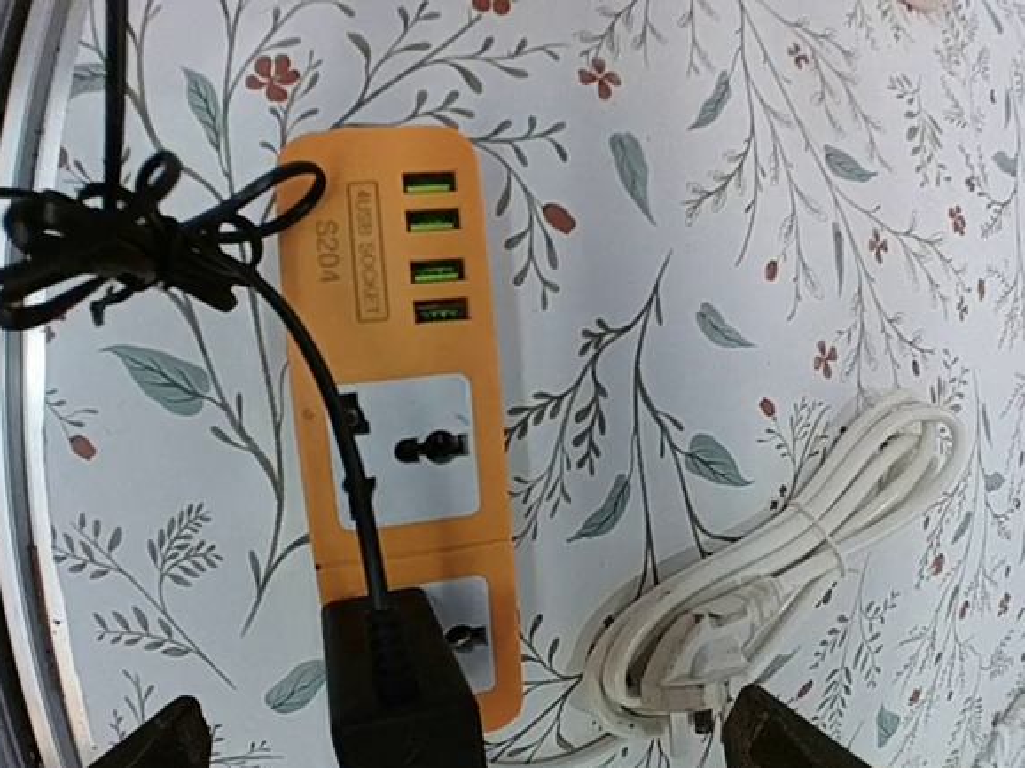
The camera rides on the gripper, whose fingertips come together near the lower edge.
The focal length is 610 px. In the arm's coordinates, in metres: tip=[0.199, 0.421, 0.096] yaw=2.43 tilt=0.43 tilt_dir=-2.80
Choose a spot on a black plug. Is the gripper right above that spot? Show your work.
Black plug: at (399, 696)
Going straight down, the gripper lands at: (464, 728)
Error right in the picture ≈ -0.011 m
Error up in the picture ≈ 0.006 m
Picture right, in the arm's axes = (cos(yaw), sin(yaw)) = (cos(2.43), sin(2.43)) = (-0.757, 0.653)
Picture up, in the arm's axes = (-sin(yaw), cos(yaw)) = (-0.653, -0.757)
Move = error right × picture right + error up × picture up = -0.011 × (-0.757, 0.653) + 0.006 × (-0.653, -0.757) = (0.004, -0.012) m
New position = tip + move = (0.199, 0.421) + (0.004, -0.012) = (0.203, 0.409) m
Distance to move = √(0.004² + (-0.012)²) = 0.013 m
Lined up (within 0.02 m)? 0.013 < 0.02, so yes
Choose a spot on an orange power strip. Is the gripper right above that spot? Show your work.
Orange power strip: at (383, 270)
Going straight down, the gripper lands at: (464, 728)
Error right in the picture ≈ -0.006 m
Error up in the picture ≈ 0.086 m
Picture right, in the arm's axes = (cos(yaw), sin(yaw)) = (cos(2.43), sin(2.43)) = (-0.757, 0.653)
Picture up, in the arm's axes = (-sin(yaw), cos(yaw)) = (-0.653, -0.757)
Move = error right × picture right + error up × picture up = -0.006 × (-0.757, 0.653) + 0.086 × (-0.653, -0.757) = (-0.052, -0.069) m
New position = tip + move = (0.199, 0.421) + (-0.052, -0.069) = (0.147, 0.352) m
Distance to move = √((-0.052)² + (-0.069)²) = 0.086 m
Lined up (within 0.02 m)? 0.086 ≥ 0.02, so no
